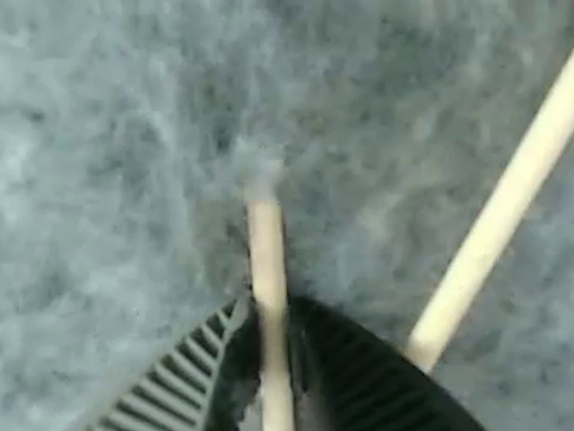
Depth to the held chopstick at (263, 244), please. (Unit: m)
0.130 m
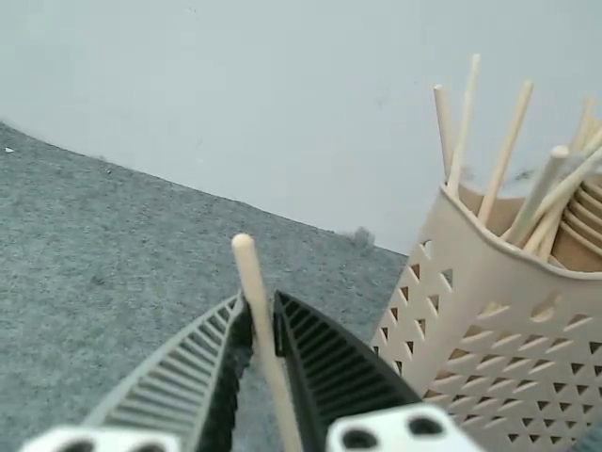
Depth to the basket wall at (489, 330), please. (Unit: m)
0.208 m
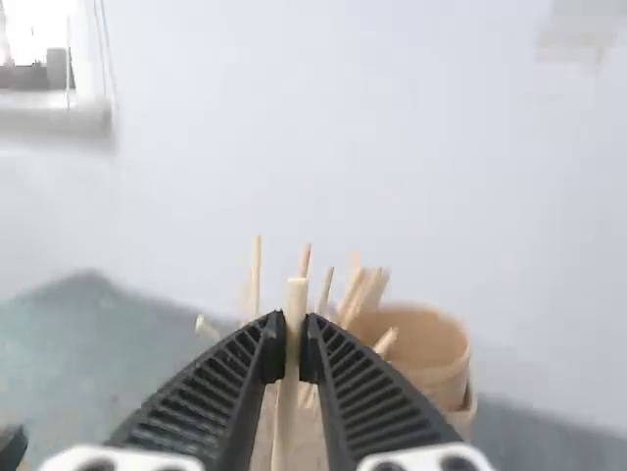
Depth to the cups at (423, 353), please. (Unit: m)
0.297 m
